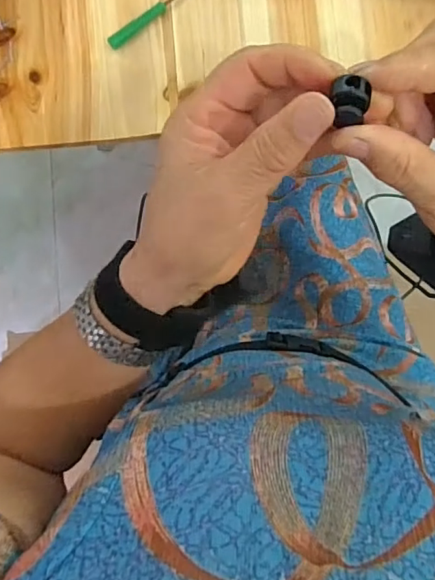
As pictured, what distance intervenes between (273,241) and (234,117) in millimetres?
450

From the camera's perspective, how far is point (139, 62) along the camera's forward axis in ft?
1.217

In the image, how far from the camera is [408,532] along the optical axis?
22.6cm

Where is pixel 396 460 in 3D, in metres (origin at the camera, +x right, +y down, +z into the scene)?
(0.090, 0.082, 0.263)

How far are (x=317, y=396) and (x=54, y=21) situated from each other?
33.5 centimetres

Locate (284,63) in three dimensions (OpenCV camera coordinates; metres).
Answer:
(0.029, -0.098, 0.208)

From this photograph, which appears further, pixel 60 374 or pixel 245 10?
pixel 245 10

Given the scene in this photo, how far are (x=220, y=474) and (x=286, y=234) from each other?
16.78 inches

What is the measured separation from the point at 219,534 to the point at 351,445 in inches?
3.47

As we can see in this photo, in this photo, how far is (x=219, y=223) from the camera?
8.67 inches

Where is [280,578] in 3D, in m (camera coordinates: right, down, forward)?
(0.025, 0.106, 0.208)

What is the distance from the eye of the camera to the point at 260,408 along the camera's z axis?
301 mm

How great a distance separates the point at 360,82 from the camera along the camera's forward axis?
194 millimetres

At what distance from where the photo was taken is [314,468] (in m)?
0.259

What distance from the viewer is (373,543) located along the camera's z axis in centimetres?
22.1

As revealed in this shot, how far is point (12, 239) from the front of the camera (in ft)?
4.026

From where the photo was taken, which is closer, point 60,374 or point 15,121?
point 60,374

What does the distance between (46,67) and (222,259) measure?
0.241m

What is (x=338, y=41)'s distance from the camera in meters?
0.354

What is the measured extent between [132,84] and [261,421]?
0.835 ft
